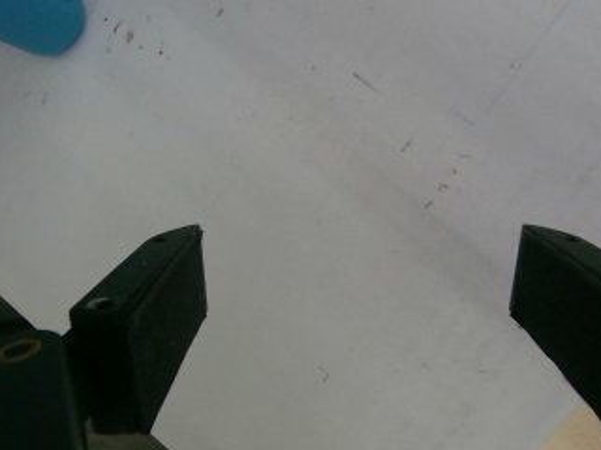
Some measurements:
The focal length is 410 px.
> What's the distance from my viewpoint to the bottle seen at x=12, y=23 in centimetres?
Roughly 21.1 centimetres.
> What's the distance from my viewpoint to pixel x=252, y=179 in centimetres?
Roughly 22.5 centimetres.
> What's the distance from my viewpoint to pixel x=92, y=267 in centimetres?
Roughly 25.3 centimetres.
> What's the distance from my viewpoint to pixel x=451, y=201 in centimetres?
Roughly 20.0 centimetres.
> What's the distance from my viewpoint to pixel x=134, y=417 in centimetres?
Roughly 7.2 centimetres.
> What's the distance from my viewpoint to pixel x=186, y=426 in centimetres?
Roughly 24.2 centimetres.
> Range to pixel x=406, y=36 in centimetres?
Roughly 20.2 centimetres.
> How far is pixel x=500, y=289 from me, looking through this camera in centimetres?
Roughly 19.6 centimetres.
